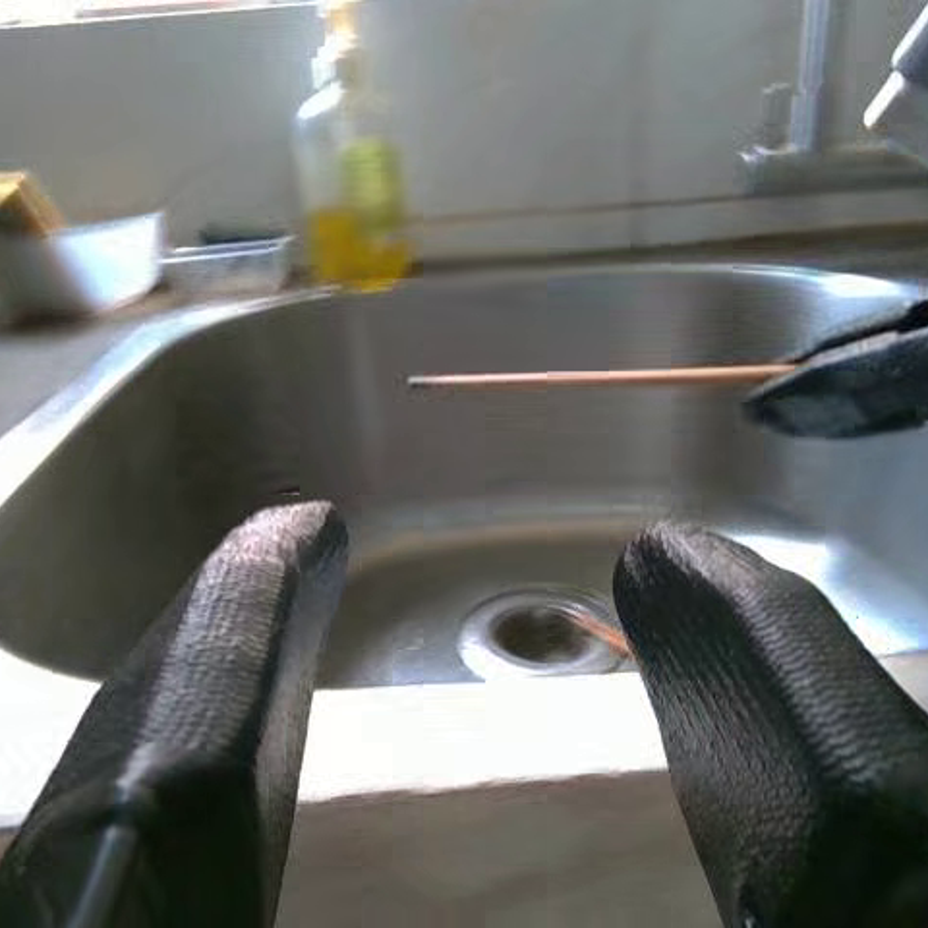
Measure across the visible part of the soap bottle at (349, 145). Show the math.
Real size ≈ 6.3 cm
Endpoints: (297, 152), (389, 140)
Size in the image = √((389 - 297)² + (152 - 140)²) = 93 px
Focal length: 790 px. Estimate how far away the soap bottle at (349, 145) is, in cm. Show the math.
Depth = focal length · real size / size in the image = 790 · 6.3 / 93 = 53.5 cm
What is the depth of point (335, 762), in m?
0.134
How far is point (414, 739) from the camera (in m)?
0.138
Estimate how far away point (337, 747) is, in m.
0.138
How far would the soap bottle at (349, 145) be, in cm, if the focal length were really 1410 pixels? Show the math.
Depth = focal length · real size / size in the image = 1410 · 6.3 / 93 = 95.5 cm
